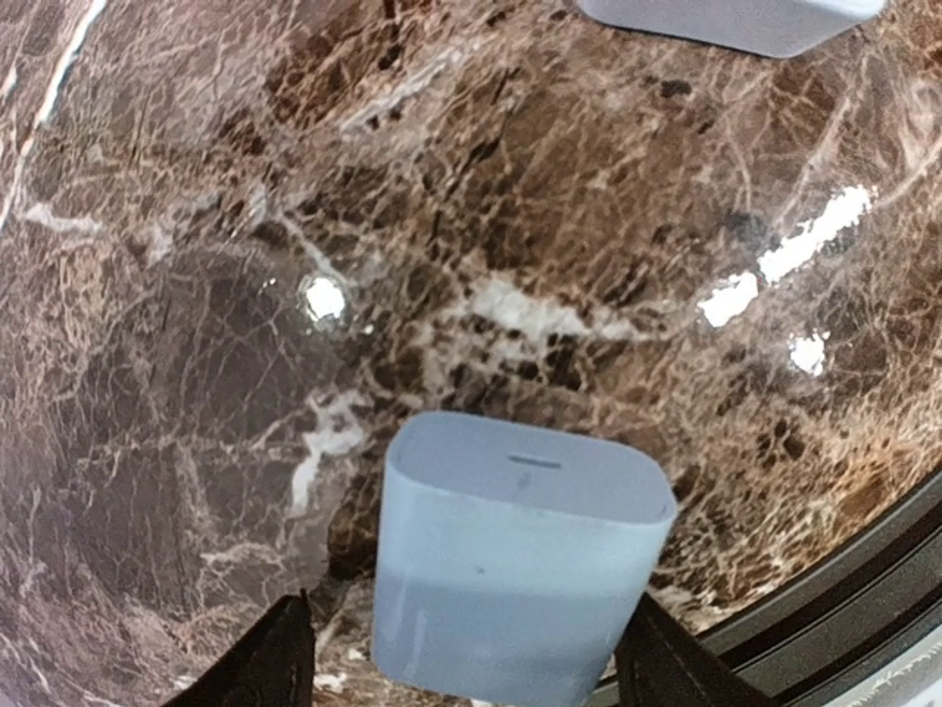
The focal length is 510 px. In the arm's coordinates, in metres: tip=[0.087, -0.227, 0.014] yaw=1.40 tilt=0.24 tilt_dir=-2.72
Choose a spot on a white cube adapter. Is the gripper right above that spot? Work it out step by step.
White cube adapter: pixel (524, 533)
Going straight down, the gripper lands at: (470, 623)
Offset right in the picture ≈ 0.010 m
Offset up in the picture ≈ 0.035 m
Picture right, in the arm's axes = (cos(yaw), sin(yaw)) = (cos(1.40), sin(1.40)) = (0.170, 0.985)
Picture up, in the arm's axes = (-sin(yaw), cos(yaw)) = (-0.985, 0.170)
Move = offset right · picture right + offset up · picture up = 0.010 · (0.170, 0.985) + 0.035 · (-0.985, 0.170) = (-0.033, 0.016) m
Goal = tip + move = (0.087, -0.227) + (-0.033, 0.016) = (0.054, -0.211) m
Length of the move = √((-0.033)² + 0.016²) = 0.037 m
Lined up (within 0.02 m)? 0.037 ≥ 0.02, so no
